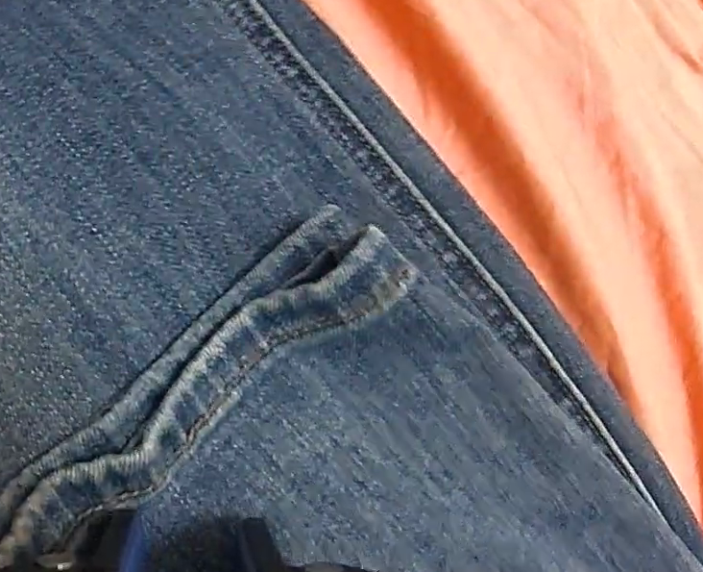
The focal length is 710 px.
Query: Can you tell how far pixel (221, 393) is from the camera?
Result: 157 mm.
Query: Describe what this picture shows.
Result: A piece of blue denim clothing with a stitched hem and a long seam lies on wrinkled orange fabric, with dark gripper tips at the bottom edge.
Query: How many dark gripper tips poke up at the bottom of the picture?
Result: There are two gripper tips.
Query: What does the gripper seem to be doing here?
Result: Handling or folding denim clothing
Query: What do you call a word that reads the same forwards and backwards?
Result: It is called a palindrome.
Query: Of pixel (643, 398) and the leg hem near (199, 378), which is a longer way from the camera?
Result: Pixel (643, 398).
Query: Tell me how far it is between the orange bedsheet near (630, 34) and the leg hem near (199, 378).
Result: 317 mm.
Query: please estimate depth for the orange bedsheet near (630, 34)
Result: 354 mm.
